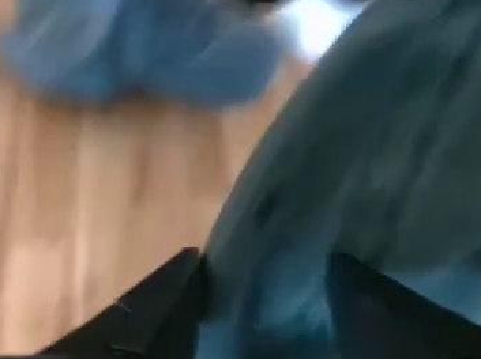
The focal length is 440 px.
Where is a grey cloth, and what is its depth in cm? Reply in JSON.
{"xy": [130, 27], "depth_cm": 32.9}
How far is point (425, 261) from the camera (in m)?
0.116
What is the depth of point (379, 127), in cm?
10.9
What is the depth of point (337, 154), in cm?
10.6
